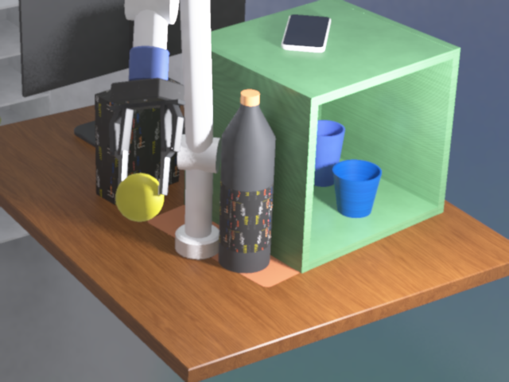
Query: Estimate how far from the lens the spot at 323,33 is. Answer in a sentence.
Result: The image puts the spot at 323,33 at a depth of 2.66 meters.
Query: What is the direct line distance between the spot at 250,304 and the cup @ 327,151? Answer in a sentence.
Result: Between the spot at 250,304 and the cup @ 327,151, the distance is 0.42 meters.
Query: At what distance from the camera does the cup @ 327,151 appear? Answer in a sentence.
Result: Relative to the camera, the cup @ 327,151 sits at a depth of 2.78 meters.
